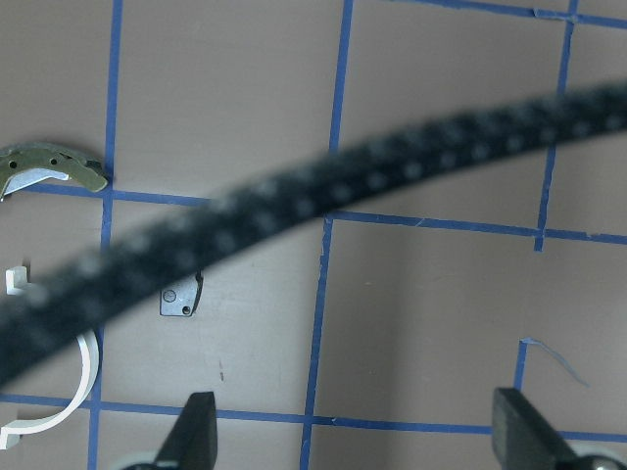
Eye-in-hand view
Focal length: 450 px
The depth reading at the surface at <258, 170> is 0.494 m.
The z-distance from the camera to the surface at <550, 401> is 0.534 m.
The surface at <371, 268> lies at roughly 0.510 m from the camera.
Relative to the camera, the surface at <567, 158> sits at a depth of 0.508 m.
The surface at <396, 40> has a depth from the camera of 0.488 m.
